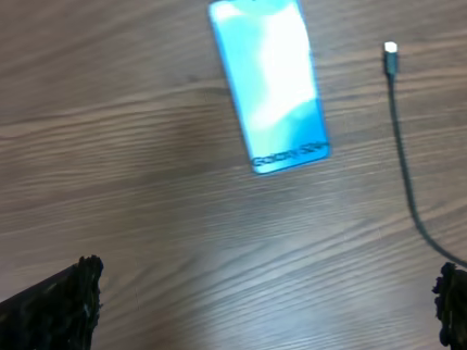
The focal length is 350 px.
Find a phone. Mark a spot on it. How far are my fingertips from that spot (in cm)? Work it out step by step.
Where the fingertips would meet: pixel (271, 284), depth ≈ 9.5 cm
Phone: pixel (257, 23), depth ≈ 30.2 cm
Forward = object depth − fingertip depth = 30.2 − 9.5 = 20.7 cm
Right of the fingertips ≈ -1.3 cm
Down from the fingertips ≈ -15.0 cm
Total distance = √(forward² + right² + down²) = √(20.7² + (-1.3)² + (-15.0)²) = 25.6 cm
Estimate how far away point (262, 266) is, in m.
0.360
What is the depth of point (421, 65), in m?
0.329
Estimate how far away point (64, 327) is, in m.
0.081
